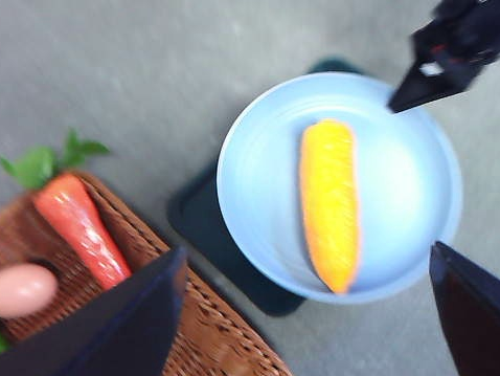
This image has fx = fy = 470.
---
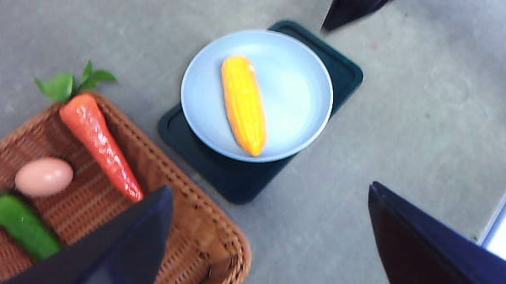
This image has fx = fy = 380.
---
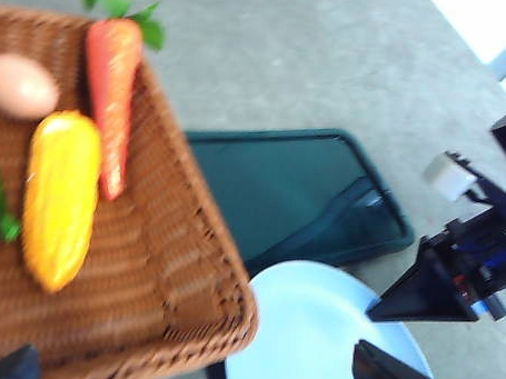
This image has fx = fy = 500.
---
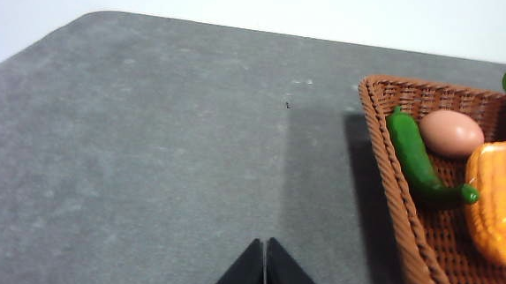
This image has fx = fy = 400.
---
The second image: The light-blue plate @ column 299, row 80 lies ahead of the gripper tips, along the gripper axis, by 16.7 inches.
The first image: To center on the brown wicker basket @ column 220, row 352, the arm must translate left.
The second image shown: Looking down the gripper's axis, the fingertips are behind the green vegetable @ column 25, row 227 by 9.0 inches.
